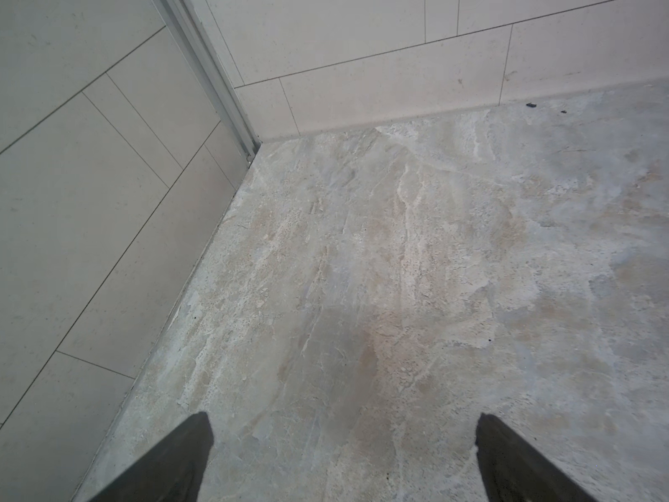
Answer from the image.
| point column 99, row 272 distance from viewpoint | 0.297 metres |
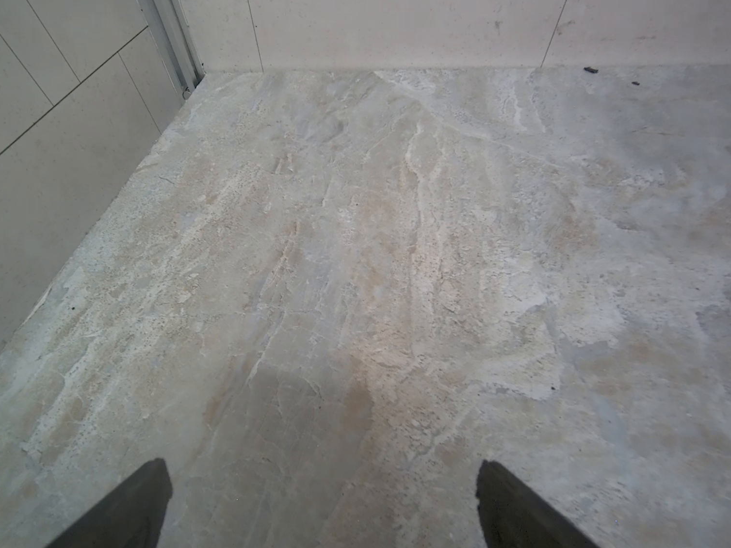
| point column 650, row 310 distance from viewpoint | 0.186 metres |
